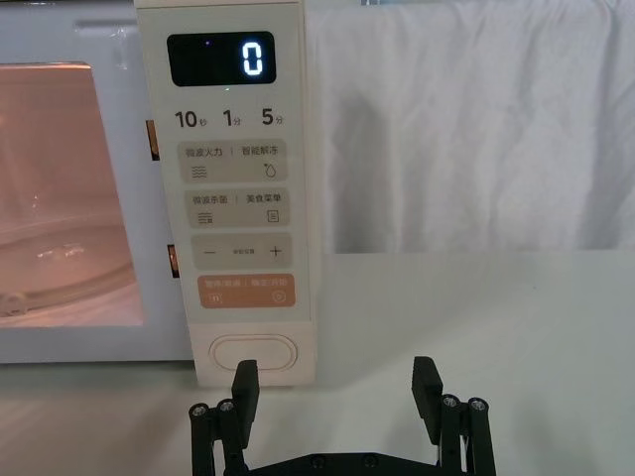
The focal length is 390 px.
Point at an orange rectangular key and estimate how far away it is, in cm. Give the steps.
Location: (249, 290)
Opposite edges: (198, 291), (295, 291)
Apparent span = 295 - 198 = 97 px
Actual span ~ 5.9 cm
Depth = focal length * actual span / apparent span = 390 * 5.9 / 97 = 23.7 cm
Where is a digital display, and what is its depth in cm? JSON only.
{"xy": [220, 59], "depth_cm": 19.2}
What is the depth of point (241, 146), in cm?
20.8
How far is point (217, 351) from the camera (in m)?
0.26
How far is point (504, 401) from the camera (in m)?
0.27
